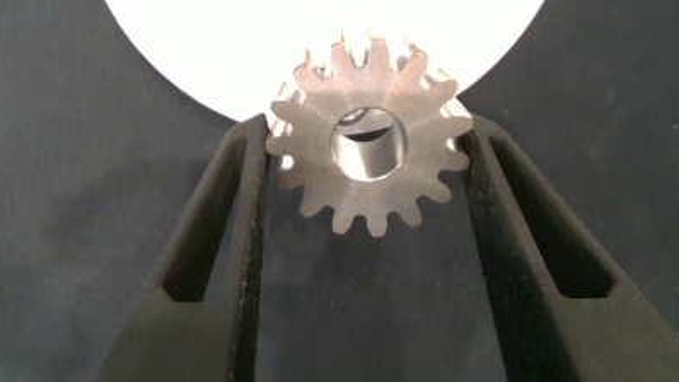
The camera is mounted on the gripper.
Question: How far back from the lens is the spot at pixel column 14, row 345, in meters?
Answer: 0.202 meters.

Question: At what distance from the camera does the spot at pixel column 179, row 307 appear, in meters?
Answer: 0.074 meters.

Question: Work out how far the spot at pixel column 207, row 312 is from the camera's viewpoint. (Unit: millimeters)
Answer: Close to 73 millimeters.

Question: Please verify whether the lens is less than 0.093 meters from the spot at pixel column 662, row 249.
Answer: No

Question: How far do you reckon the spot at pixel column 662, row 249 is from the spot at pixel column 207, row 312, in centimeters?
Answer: Roughly 16.0 centimeters in a straight line.

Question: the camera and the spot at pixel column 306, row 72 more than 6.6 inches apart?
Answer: No

